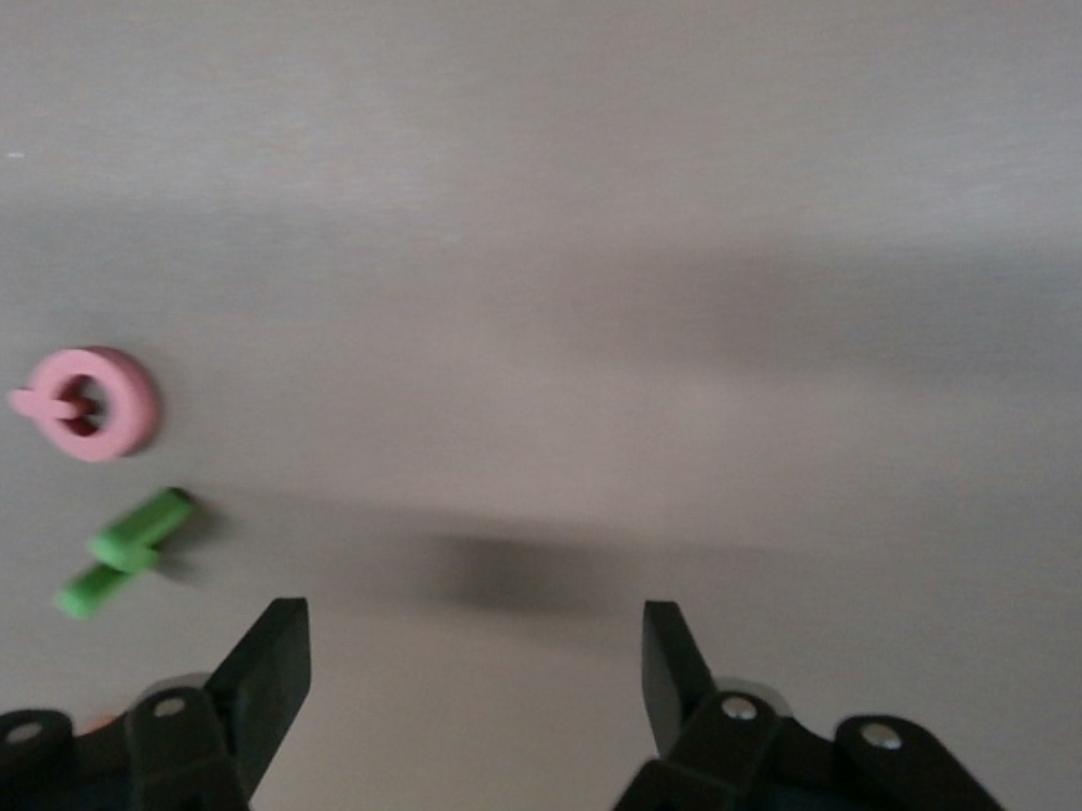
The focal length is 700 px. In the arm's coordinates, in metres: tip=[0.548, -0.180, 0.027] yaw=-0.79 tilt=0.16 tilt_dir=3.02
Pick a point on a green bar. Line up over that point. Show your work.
Green bar: at (125, 545)
Spot straight below the gripper: (496, 582)
Gap right in the picture ≈ -0.096 m
Gap up in the picture ≈ 0.018 m
Picture right, in the arm's axes = (cos(yaw), sin(yaw)) = (cos(-0.79), sin(-0.79)) = (0.704, -0.710)
Picture up, in the arm's axes = (-sin(yaw), cos(yaw)) = (0.710, 0.704)
Move = gap right · picture right + gap up · picture up = -0.096 · (0.704, -0.710) + 0.018 · (0.710, 0.704) = (-0.055, 0.081) m
Goal = tip + move = (0.548, -0.180) + (-0.055, 0.081) = (0.493, -0.099) m
Length of the move = √((-0.055)² + 0.081²) = 0.098 m
Lined up to begin with (within 0.02 m)? 0.098 ≥ 0.02, so no
